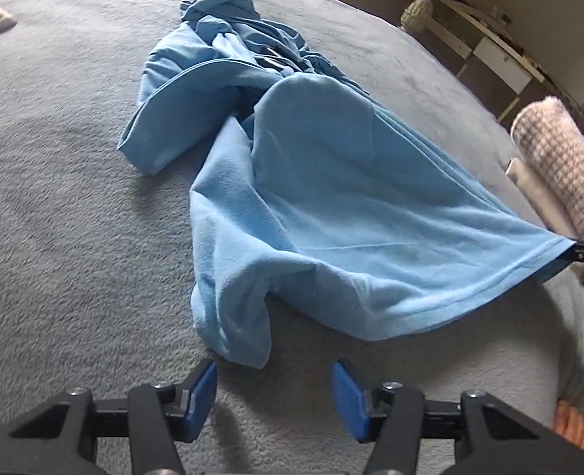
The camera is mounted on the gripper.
1. What's the camera depth reading for the spot at 438,15? Use a full sentence.
In this image, the depth of the spot at 438,15 is roughly 137.9 cm.
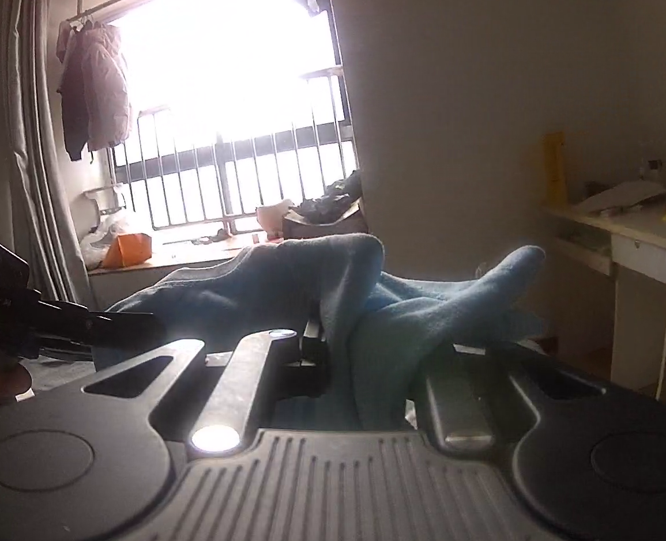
2. What's the camera depth reading for the spot at 367,511? Use a full sentence.
In this image, the depth of the spot at 367,511 is roughly 4.7 cm.
